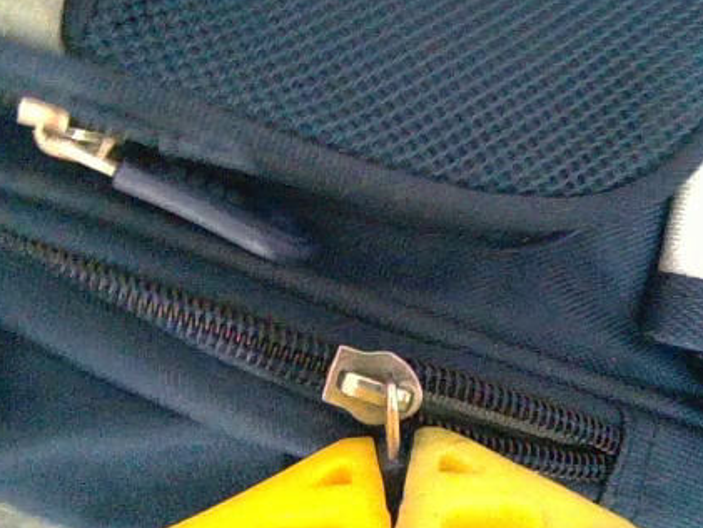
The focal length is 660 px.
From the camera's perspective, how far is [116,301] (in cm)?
9.6

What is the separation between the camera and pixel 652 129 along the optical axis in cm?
8.6

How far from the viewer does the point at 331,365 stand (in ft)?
0.31

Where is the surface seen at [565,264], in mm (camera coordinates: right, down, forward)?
(35, 0, 105)

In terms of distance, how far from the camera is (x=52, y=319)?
103 millimetres

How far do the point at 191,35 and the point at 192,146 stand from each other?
0.01 metres

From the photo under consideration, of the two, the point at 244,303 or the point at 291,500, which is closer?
the point at 291,500

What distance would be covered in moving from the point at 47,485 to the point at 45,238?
44 millimetres

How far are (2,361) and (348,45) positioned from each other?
0.07 meters

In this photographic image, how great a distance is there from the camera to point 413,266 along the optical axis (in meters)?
0.10

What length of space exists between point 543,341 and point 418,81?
0.05 meters

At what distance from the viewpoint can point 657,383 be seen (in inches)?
4.26

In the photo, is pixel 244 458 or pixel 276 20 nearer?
pixel 276 20

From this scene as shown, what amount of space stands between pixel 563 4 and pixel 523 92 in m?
0.01

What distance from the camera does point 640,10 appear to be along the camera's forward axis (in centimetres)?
8.7

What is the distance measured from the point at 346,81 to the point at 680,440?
0.266 feet

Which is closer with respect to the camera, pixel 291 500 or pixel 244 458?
pixel 291 500

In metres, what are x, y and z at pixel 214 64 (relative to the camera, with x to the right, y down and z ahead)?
(-0.017, -0.024, 0.080)

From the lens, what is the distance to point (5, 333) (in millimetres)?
108

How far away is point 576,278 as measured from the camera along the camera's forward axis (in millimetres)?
106

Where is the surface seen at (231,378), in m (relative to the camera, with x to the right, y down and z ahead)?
(-0.018, 0.017, 0.102)
